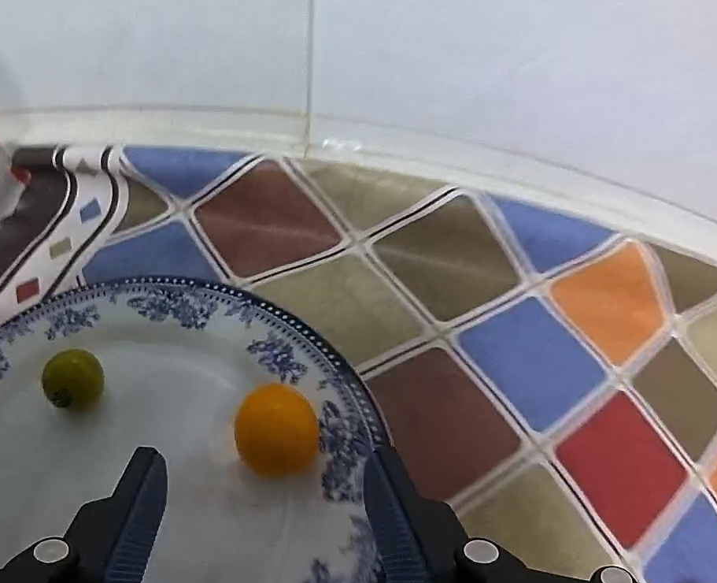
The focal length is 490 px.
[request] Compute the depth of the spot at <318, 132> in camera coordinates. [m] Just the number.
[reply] 0.276
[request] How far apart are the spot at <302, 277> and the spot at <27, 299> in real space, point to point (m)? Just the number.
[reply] 0.158
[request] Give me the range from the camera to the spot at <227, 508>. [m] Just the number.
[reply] 0.168
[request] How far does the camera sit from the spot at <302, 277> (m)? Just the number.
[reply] 0.263
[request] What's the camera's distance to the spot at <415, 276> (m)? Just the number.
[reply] 0.273
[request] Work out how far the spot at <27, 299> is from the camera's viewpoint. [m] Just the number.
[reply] 0.227
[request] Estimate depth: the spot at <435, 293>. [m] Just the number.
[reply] 0.267
